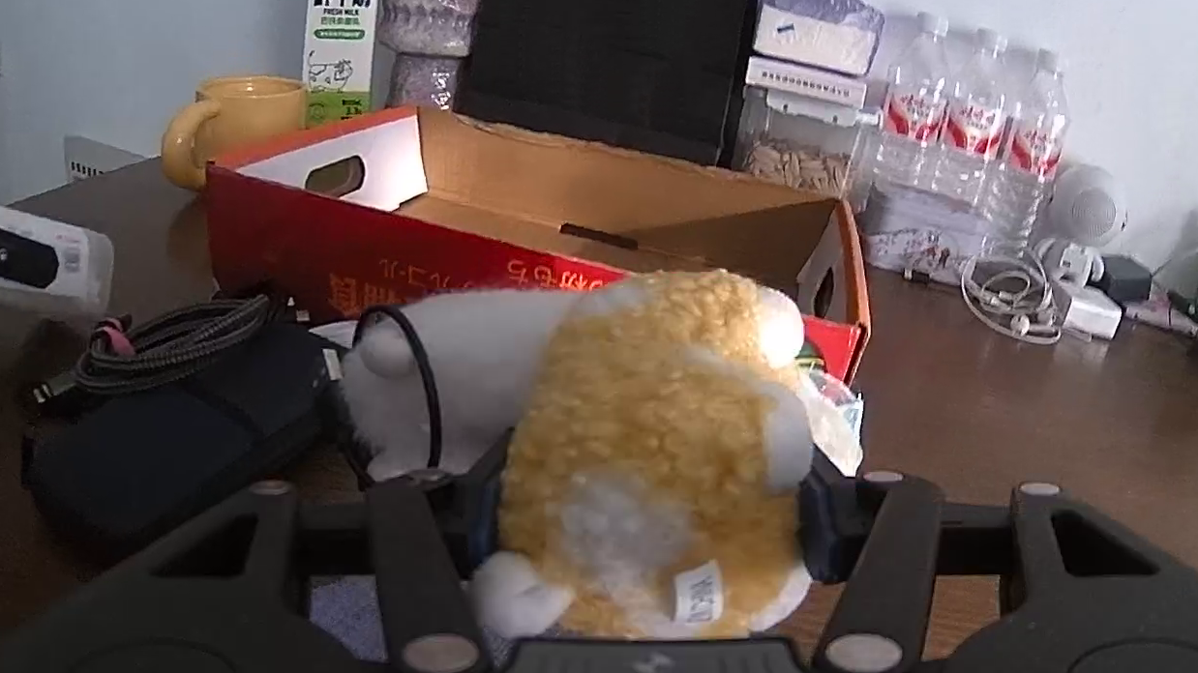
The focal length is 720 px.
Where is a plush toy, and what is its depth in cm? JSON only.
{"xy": [656, 468], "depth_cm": 10.3}
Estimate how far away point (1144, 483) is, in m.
0.32
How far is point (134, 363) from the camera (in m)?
0.20
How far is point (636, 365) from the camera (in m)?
0.12
